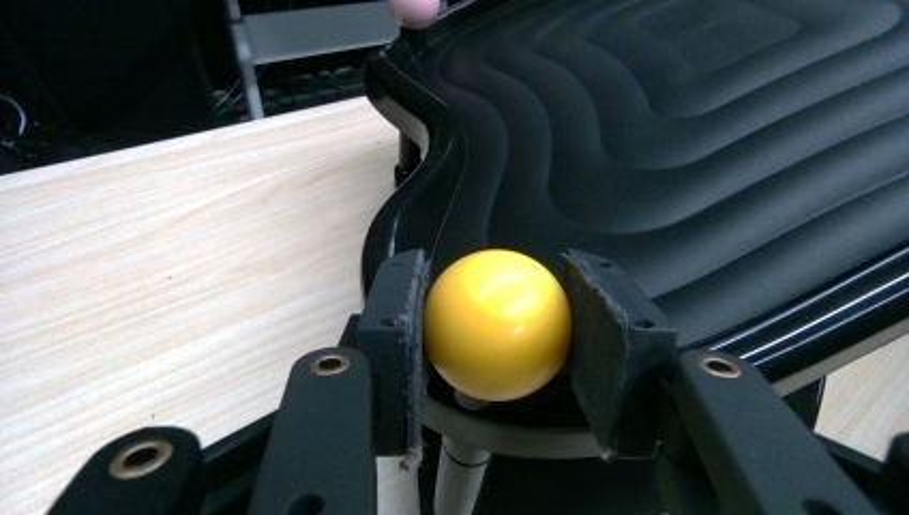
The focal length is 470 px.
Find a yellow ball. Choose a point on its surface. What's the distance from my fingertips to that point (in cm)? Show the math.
Where the fingertips would meet: at (494, 288), depth ≈ 11.4 cm
Yellow ball: at (496, 322), depth ≈ 8.4 cm
Ahead = object depth - fingertip depth = 8.4 - 11.4 = -3.0 cm
Right of the fingertips ≈ -0.2 cm
Down from the fingertips ≈ 0.4 cm
Total distance = √(ahead² + right² + down²) = √((-3.0)² + (-0.2)² + 0.4²) = 3.0 cm
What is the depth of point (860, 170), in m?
0.134
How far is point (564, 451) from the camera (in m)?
0.096
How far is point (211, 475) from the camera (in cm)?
6.1
